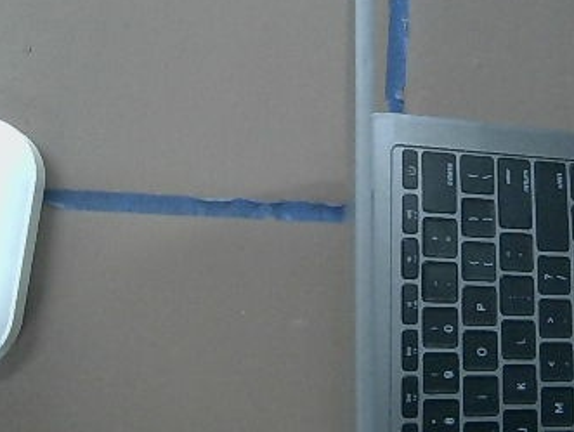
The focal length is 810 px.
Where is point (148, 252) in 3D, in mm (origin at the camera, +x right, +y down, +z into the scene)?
(-68, 18, 399)

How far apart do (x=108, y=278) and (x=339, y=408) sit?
12.9 cm

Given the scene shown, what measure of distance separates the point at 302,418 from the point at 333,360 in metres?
0.03

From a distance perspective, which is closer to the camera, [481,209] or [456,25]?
[481,209]

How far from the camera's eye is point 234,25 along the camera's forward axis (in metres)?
0.42

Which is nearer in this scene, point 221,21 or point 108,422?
point 108,422

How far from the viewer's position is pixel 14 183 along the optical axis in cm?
39.3

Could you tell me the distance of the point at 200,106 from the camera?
41.0cm

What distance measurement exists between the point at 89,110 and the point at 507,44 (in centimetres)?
21.5

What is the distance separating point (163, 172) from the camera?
0.41 meters

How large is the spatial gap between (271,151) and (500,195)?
0.11m

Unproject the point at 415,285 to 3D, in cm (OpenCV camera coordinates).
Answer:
(5.9, 3.2, 36.9)

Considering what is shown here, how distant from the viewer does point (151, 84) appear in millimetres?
412

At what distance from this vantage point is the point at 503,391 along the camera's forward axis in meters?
0.37

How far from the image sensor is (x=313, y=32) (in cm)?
41.4

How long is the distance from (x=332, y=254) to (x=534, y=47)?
14.9 cm

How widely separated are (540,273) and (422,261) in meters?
0.06

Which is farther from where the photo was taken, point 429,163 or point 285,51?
point 285,51

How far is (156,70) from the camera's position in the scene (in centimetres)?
41.3

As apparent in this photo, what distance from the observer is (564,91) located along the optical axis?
406 mm

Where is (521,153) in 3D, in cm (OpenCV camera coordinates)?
(11.4, -3.0, 39.0)
